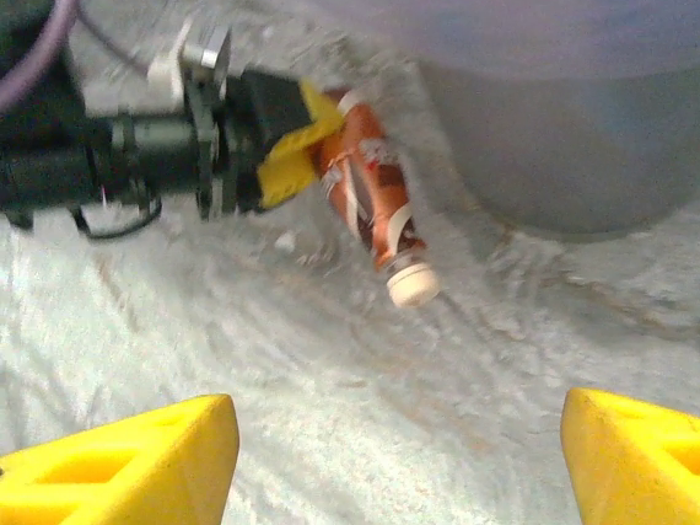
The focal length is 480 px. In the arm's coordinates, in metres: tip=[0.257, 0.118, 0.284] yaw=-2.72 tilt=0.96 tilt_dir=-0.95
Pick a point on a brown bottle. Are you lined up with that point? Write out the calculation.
Brown bottle: pixel (366, 189)
Spot straight below the gripper: (507, 463)
Gap right in the image ≈ -0.063 m
Gap up in the image ≈ 0.161 m
Image right, in the arm's axes = (cos(yaw), sin(yaw)) = (cos(-2.72), sin(-2.72)) = (-0.912, -0.409)
Image up, in the arm's axes = (-sin(yaw), cos(yaw)) = (0.409, -0.912)
Move = gap right · image right + gap up · image up = -0.063 · (-0.912, -0.409) + 0.161 · (0.409, -0.912) = (0.123, -0.121) m
Goal = tip + move = (0.257, 0.118) + (0.123, -0.121) = (0.380, -0.003) m
Length of the move = √(0.123² + (-0.121)²) = 0.173 m
Lined up (within 0.02 m)? 0.173 ≥ 0.02, so no
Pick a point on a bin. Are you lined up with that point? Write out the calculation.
Bin: pixel (590, 135)
Spot straight below the gripper: (507, 463)
Gap right in the image ≈ 0.071 m
Gap up in the image ≈ 0.144 m
Image right, in the arm's axes = (cos(yaw), sin(yaw)) = (cos(-2.72), sin(-2.72)) = (-0.912, -0.409)
Image up, in the arm's axes = (-sin(yaw), cos(yaw)) = (0.409, -0.912)
Move = gap right · image right + gap up · image up = 0.071 · (-0.912, -0.409) + 0.144 · (0.409, -0.912) = (-0.006, -0.160) m
Goal = tip + move = (0.257, 0.118) + (-0.006, -0.160) = (0.251, -0.042) m
Length of the move = √((-0.006)² + (-0.160)²) = 0.160 m
Lined up (within 0.02 m)? 0.160 ≥ 0.02, so no
